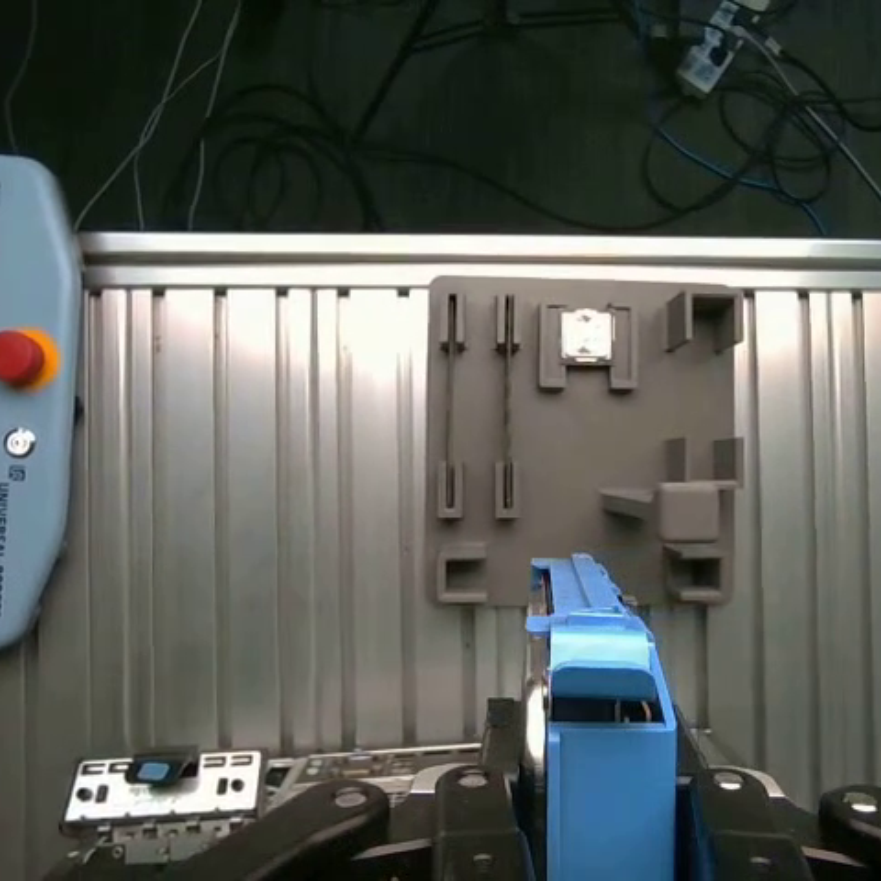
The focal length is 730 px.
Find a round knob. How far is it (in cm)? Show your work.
Position in the image: (10, 356)
Opposite edges: (1, 381), (25, 333)
Size in the image = √((25 - 1)² + (381 - 333)²) = 54 px
True size ≈ 3.0 cm
Distance = focal length · true size / size in the image = 730 · 3.0 / 54 = 40.6 cm
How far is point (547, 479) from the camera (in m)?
0.480
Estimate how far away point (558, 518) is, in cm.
48.0
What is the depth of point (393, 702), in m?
0.474
